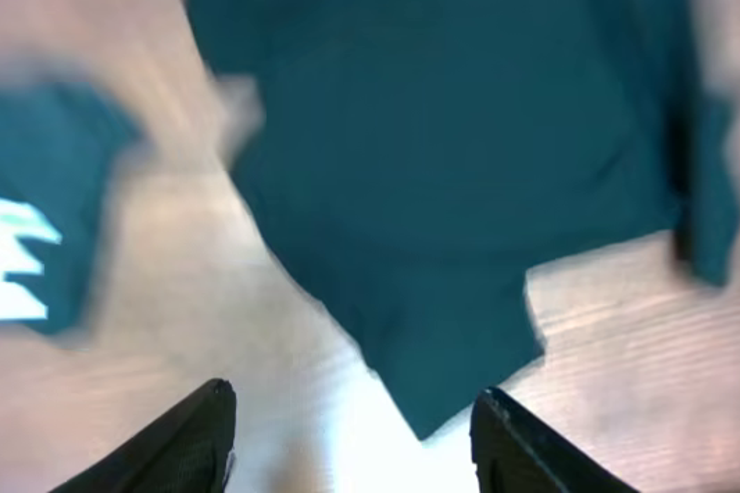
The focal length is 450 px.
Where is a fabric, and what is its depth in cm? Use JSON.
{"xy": [489, 138], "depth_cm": 43.8}
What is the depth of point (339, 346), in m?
0.431
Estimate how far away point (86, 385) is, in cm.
41.8
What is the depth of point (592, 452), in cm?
44.5
